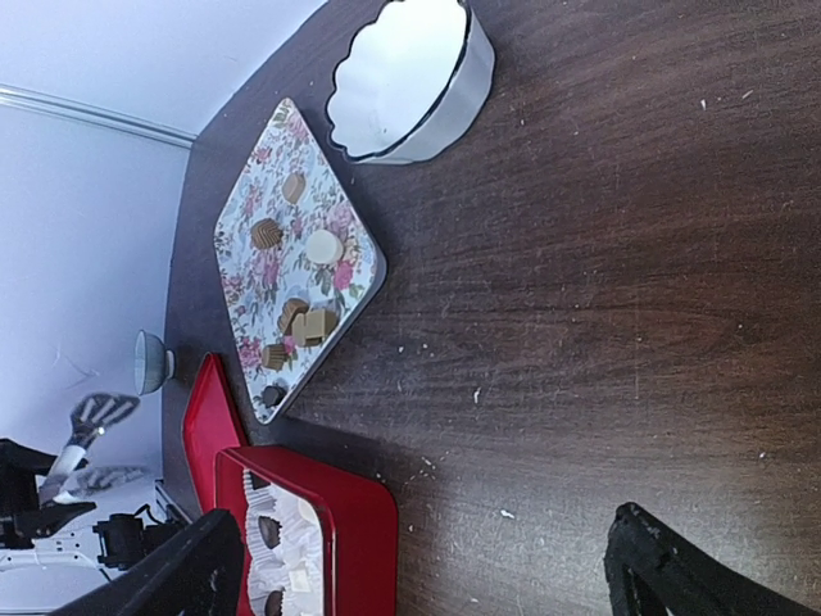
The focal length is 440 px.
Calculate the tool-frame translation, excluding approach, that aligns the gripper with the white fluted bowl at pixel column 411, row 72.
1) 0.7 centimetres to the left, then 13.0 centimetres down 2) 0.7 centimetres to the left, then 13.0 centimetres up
2
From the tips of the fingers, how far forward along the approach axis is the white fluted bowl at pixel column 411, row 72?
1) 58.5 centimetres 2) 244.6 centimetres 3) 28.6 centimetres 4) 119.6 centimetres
3
